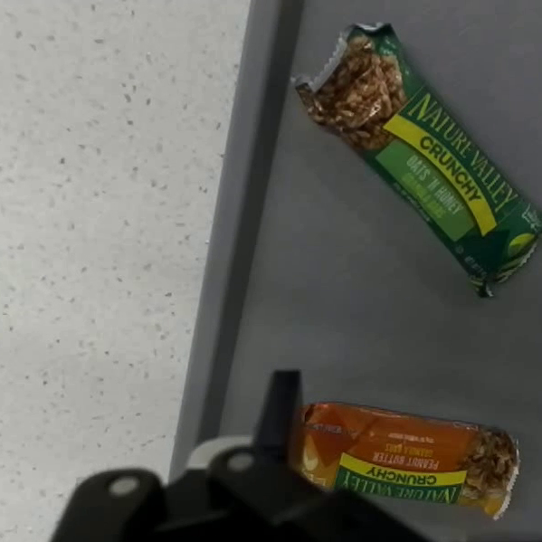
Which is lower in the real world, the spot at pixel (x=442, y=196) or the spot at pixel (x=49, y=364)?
It's the spot at pixel (x=49, y=364).
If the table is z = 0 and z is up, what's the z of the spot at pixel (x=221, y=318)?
It's 0.6 inches up.
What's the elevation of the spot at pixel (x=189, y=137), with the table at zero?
It's 0.0 inches up.
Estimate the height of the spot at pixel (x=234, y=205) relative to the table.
Its height is 0.7 inches.
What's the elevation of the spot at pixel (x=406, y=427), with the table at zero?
Its height is 0.8 inches.
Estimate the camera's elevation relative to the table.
The camera is at 11.8 inches.
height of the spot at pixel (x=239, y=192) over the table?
Its height is 0.7 inches.
